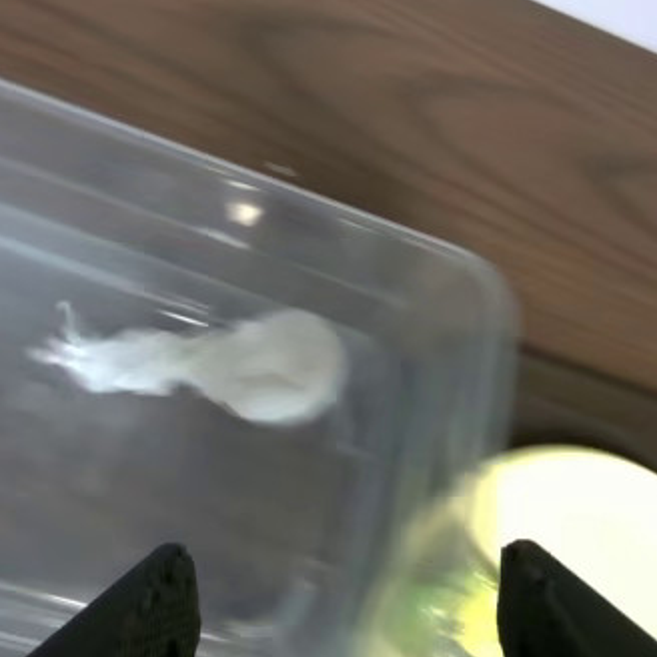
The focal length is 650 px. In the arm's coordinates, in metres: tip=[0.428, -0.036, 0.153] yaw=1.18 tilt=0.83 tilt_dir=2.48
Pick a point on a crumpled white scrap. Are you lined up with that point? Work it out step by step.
Crumpled white scrap: at (237, 365)
Where the gripper would land if it went straight down: (220, 574)
Gap right in the picture ≈ 0.000 m
Gap up in the picture ≈ 0.078 m
Picture right, in the arm's axes = (cos(yaw), sin(yaw)) = (cos(1.18), sin(1.18)) = (0.381, 0.925)
Picture up, in the arm's axes = (-sin(yaw), cos(yaw)) = (-0.925, 0.381)
Move = gap right * picture right + gap up * picture up = 0.000 * (0.381, 0.925) + 0.078 * (-0.925, 0.381) = (-0.072, 0.030) m
New position = tip + move = (0.428, -0.036) + (-0.072, 0.030) = (0.356, -0.006) m
Length of the move = sqrt((-0.072)^2 + 0.030^2) = 0.078 m
Lined up (within 0.02 m)? 0.078 >= 0.02, so no
